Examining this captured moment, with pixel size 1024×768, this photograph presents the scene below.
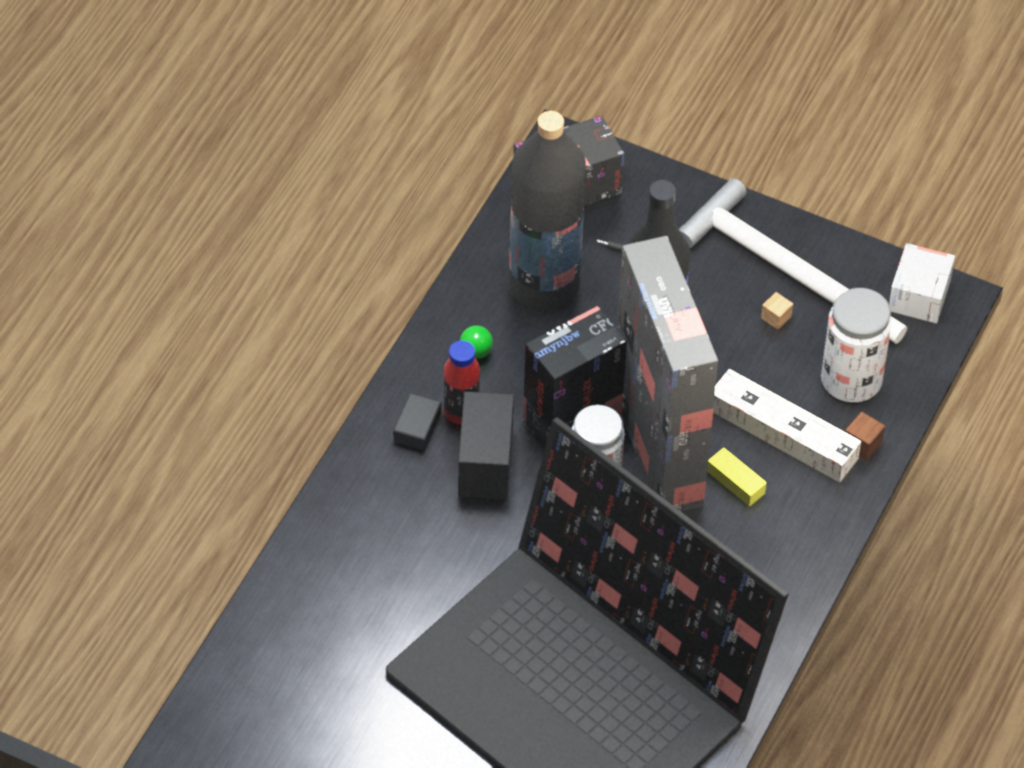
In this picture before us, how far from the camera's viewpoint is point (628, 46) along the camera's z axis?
604.9 centimetres

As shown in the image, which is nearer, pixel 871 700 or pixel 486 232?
pixel 486 232

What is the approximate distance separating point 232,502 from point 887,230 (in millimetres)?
1067

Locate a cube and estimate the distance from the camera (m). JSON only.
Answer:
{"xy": [776, 310], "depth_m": 4.858}

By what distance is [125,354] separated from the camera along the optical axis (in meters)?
5.688

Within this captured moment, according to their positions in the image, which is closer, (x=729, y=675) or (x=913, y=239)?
(x=729, y=675)

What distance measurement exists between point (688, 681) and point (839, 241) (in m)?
0.686

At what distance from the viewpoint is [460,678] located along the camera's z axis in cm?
455.6

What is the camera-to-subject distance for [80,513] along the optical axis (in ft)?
18.127

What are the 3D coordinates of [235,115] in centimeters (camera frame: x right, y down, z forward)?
(-41.5, -40.3, 595.4)

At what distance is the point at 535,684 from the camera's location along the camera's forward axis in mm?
4551

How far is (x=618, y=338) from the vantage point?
4662mm

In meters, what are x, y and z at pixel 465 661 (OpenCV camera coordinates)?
(-0.054, 0.320, 4.569)

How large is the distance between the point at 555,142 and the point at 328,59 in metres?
1.409

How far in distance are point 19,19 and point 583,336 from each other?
1.702 meters

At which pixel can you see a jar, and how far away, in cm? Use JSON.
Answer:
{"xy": [856, 345], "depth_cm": 471.2}

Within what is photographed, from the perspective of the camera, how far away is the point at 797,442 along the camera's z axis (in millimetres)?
4734

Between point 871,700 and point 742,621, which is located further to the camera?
point 871,700

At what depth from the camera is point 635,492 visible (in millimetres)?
4476
